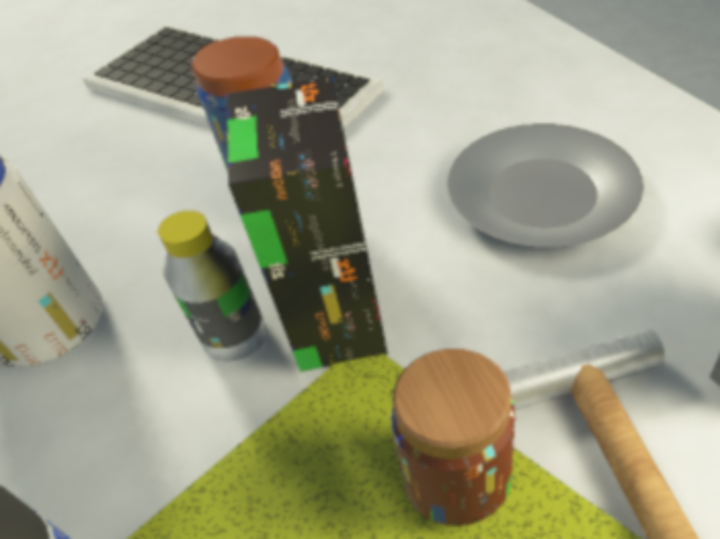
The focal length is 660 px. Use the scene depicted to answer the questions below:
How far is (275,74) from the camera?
1.627 feet

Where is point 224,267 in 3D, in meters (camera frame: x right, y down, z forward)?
(-0.084, 0.000, 0.440)

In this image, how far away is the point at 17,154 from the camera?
716mm

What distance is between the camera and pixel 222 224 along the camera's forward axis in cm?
59.8

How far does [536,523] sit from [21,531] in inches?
10.07

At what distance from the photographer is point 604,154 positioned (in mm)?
574

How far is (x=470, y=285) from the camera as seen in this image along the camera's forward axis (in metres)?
0.505

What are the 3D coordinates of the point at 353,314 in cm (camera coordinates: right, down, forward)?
(-0.3, 3.0, 43.5)

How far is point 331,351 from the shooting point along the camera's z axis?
0.459 m

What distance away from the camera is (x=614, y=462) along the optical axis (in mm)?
365

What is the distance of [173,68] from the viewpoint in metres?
0.765

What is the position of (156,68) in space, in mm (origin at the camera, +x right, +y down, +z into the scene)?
(-211, -211, 769)

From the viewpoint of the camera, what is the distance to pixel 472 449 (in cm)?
30.8
